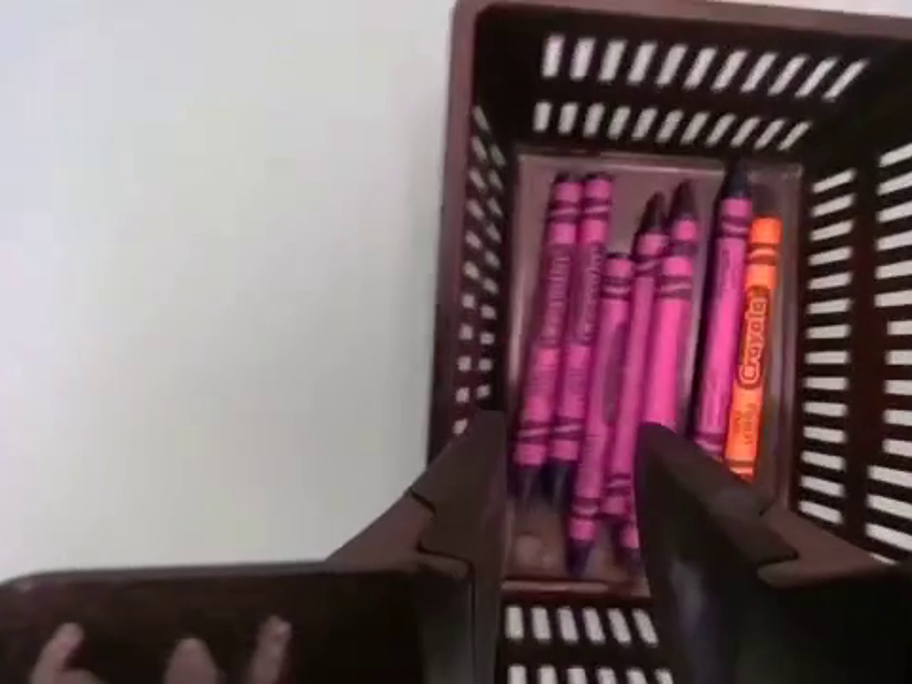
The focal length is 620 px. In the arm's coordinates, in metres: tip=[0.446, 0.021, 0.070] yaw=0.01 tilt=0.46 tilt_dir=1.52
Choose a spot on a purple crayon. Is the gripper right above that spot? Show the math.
Purple crayon: pixel (532, 437)
Spot straight below the gripper: (551, 436)
Error right in the picture ≈ -0.005 m
Error up in the picture ≈ 0.000 m
Picture right, in the arm's axes = (cos(yaw), sin(yaw)) = (cos(0.01), sin(0.01)) = (1.000, 0.010)
Picture up, in the arm's axes = (-sin(yaw), cos(yaw)) = (-0.010, 1.000)
Move = error right * picture right + error up * picture up = -0.005 * (1.000, 0.010) + 0.000 * (-0.010, 1.000) = (-0.005, 0.000) m
Goal = tip + move = (0.446, 0.021) + (-0.005, 0.000) = (0.441, 0.021) m
Length of the move = sqrt((-0.005)^2 + 0.000^2) = 0.005 m
Lined up (within 0.02 m)? 0.005 < 0.02, so yes
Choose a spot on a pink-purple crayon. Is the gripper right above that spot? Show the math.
Pink-purple crayon: pixel (595, 192)
Spot straight below the gripper: (551, 436)
Error right in the picture ≈ 0.012 m
Error up in the picture ≈ 0.066 m
Picture right, in the arm's axes = (cos(yaw), sin(yaw)) = (cos(0.01), sin(0.01)) = (1.000, 0.010)
Picture up, in the arm's axes = (-sin(yaw), cos(yaw)) = (-0.010, 1.000)
Move = error right * picture right + error up * picture up = 0.012 * (1.000, 0.010) + 0.066 * (-0.010, 1.000) = (0.011, 0.066) m
Goal = tip + move = (0.446, 0.021) + (0.011, 0.066) = (0.457, 0.087) m
Length of the move = sqrt(0.011^2 + 0.066^2) = 0.067 m
Lined up (within 0.02 m)? 0.067 >= 0.02, so no
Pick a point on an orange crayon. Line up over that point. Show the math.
Orange crayon: pixel (743, 437)
Spot straight below the gripper: (551, 436)
Error right in the picture ≈ 0.052 m
Error up in the picture ≈ -0.001 m
Picture right, in the arm's axes = (cos(yaw), sin(yaw)) = (cos(0.01), sin(0.01)) = (1.000, 0.010)
Picture up, in the arm's axes = (-sin(yaw), cos(yaw)) = (-0.010, 1.000)
Move = error right * picture right + error up * picture up = 0.052 * (1.000, 0.010) + (-0.001) * (-0.010, 1.000) = (0.052, 0.000) m
Goal = tip + move = (0.446, 0.021) + (0.052, 0.000) = (0.498, 0.021) m
Length of the move = sqrt(0.052^2 + 0.000^2) = 0.052 m
Already lined up (within 0.02 m)? 0.052 >= 0.02, so no
